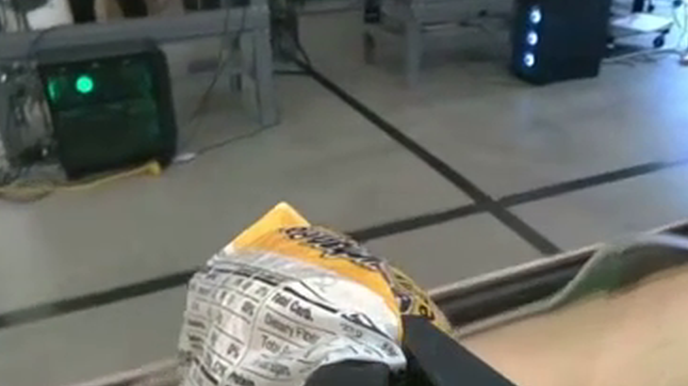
**Which has more distance from the camera: the spot at 253,292 or the spot at 319,83? Reply in plain English.**
The spot at 319,83.

**What's the z-distance of the spot at 240,16 from the camera, in meters? Reply in plain English.**
The camera is 3.1m from the spot at 240,16.

**i need the depth for the spot at 319,89
I need it in meters. Reply in plain English.**
Close to 3.8m.

**What depth would a depth sensor at the camera report for the spot at 577,12, in meters? Reply in plain English.**
It's 3.7m away.

